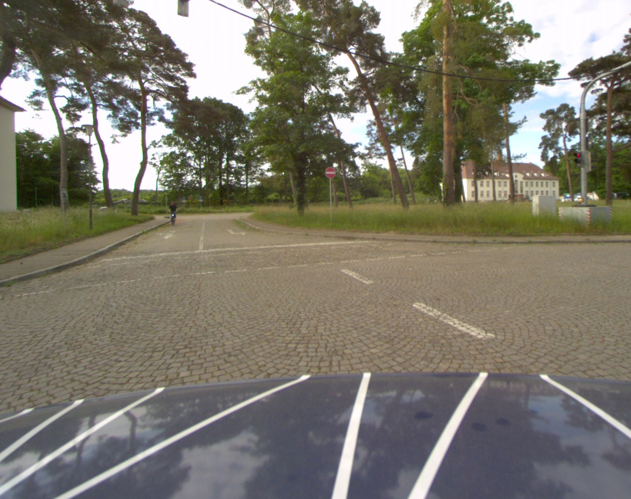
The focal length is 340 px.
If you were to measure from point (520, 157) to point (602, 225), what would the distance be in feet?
17.1

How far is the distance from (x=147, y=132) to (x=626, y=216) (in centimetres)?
3723

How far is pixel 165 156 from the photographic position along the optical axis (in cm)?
8262

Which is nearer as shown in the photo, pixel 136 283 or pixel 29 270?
pixel 136 283

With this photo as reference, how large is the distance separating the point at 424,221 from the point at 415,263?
696 cm

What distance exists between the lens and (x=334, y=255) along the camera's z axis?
36.5 feet

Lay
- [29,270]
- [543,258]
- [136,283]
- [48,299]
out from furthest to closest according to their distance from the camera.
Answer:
1. [29,270]
2. [543,258]
3. [136,283]
4. [48,299]

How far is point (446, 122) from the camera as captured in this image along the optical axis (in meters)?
17.2

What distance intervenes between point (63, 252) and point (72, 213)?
25.9ft

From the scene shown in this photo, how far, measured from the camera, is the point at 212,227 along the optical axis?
2597cm

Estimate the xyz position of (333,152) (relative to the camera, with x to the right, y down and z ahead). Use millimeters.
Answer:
(1413, -6712, 23224)

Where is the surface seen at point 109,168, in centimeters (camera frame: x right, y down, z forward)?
(-2135, -895, 3970)

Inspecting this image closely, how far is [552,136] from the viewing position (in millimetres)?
63017

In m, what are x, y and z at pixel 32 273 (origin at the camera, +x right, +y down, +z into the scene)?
(-6.95, 0.49, 10.11)

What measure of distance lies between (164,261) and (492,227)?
40.2 feet

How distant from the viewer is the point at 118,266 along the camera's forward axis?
11047 millimetres

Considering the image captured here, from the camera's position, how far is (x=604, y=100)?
22.1 metres

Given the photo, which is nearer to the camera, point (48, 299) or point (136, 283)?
point (48, 299)

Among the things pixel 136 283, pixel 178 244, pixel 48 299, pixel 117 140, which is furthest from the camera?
pixel 117 140

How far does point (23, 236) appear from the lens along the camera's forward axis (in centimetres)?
1352

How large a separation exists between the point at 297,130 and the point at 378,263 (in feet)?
40.8

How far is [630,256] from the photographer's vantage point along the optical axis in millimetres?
8725
